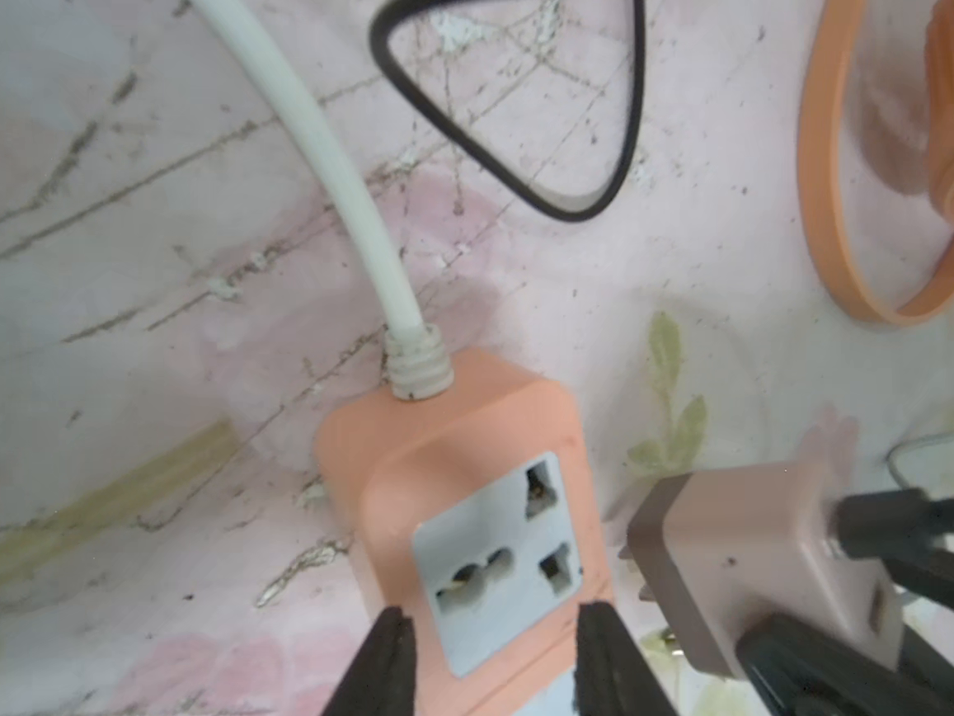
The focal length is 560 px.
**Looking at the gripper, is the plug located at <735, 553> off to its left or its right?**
right

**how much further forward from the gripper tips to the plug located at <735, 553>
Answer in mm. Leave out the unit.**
21

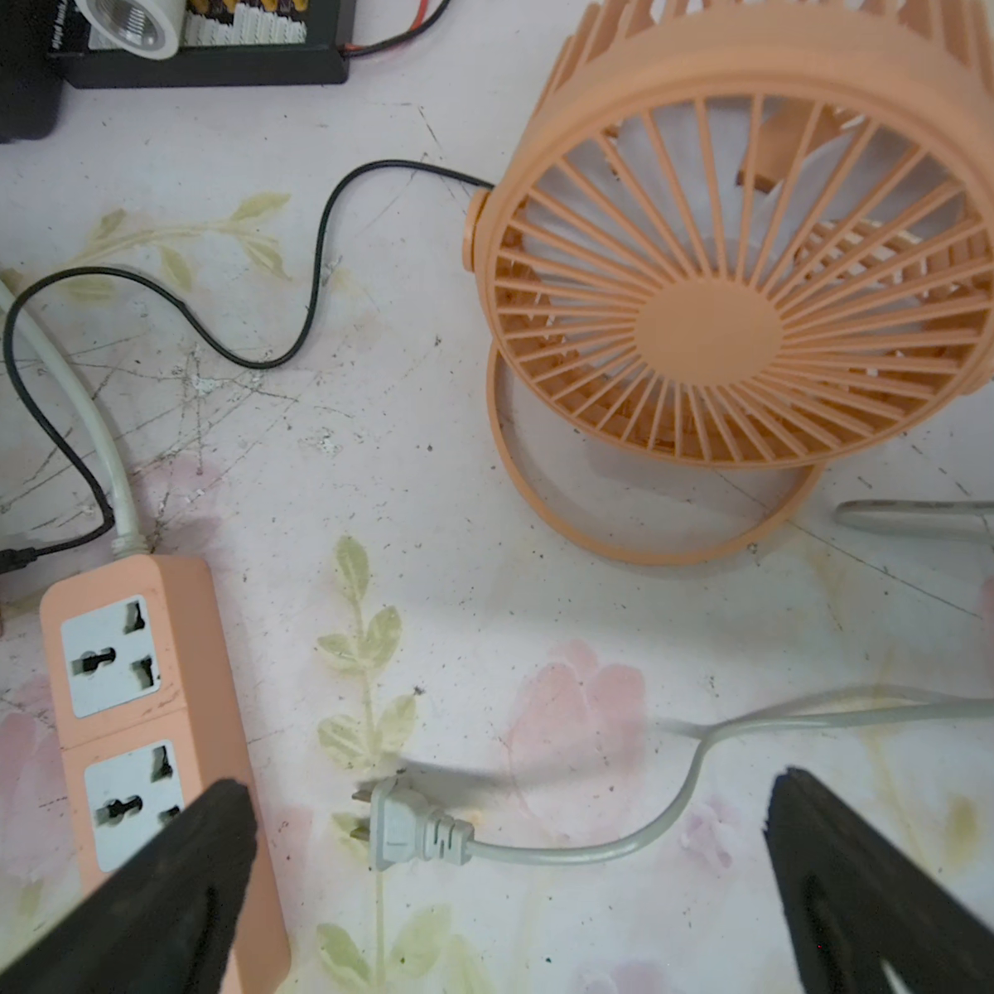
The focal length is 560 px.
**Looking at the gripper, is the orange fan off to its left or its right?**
right

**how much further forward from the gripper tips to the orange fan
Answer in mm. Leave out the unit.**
72

